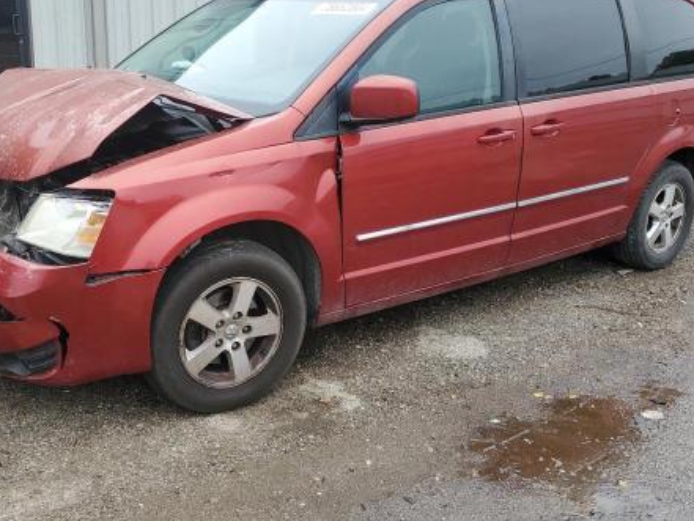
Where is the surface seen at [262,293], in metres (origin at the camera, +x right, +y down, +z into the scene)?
(-0.36, 0.14, 3.56)

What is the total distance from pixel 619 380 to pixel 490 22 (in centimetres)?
188

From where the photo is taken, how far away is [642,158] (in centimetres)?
516

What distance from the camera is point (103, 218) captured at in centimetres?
305

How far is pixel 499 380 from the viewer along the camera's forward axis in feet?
13.2

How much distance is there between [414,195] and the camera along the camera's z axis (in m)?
3.96

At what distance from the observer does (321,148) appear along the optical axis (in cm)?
361

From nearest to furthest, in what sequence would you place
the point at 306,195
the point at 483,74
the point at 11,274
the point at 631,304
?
the point at 11,274
the point at 306,195
the point at 483,74
the point at 631,304

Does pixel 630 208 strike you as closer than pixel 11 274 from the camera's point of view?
No

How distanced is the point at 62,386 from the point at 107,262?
2.17 feet

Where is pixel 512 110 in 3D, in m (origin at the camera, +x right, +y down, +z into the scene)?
(0.84, -0.77, 4.33)

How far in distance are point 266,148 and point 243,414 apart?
1.13m

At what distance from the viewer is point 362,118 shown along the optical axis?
361 cm

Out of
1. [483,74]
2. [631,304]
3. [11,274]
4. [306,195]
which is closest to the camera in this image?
[11,274]

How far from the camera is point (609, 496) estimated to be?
3147mm

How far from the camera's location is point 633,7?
5108 millimetres

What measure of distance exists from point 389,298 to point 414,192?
0.53 meters

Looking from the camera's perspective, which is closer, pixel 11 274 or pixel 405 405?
pixel 11 274

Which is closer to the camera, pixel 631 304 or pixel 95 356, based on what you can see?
pixel 95 356

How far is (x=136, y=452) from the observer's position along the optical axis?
3248 millimetres

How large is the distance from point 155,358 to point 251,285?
19.2 inches

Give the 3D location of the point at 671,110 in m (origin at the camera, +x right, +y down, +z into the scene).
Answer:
(1.98, -0.92, 5.25)

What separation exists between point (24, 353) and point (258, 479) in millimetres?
996
